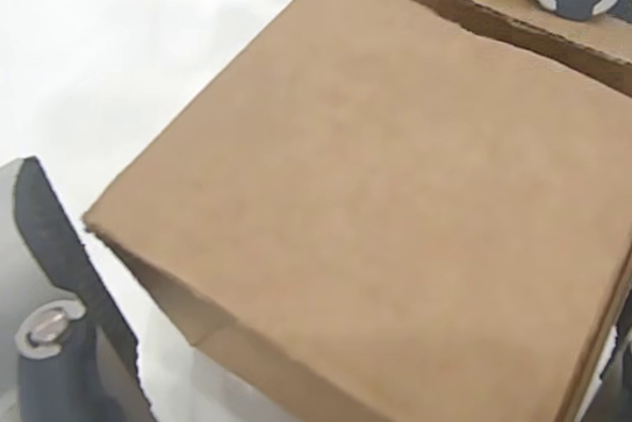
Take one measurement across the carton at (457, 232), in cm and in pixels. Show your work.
True size ≈ 8.9 cm
Edge pixels: (173, 118), (624, 300)
Apparent size = √((624 − 173)² + (300 − 118)²) = 486 px
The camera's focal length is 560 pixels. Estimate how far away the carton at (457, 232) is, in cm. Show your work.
Distance from the camera = focal length × true size / apparent size = 560 × 8.9 / 486 = 10.3 cm
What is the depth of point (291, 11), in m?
0.13
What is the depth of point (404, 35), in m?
0.12
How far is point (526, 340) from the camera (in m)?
0.09
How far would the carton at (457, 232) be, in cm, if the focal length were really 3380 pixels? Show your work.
Distance from the camera = focal length × true size / apparent size = 3380 × 8.9 / 486 = 61.9 cm
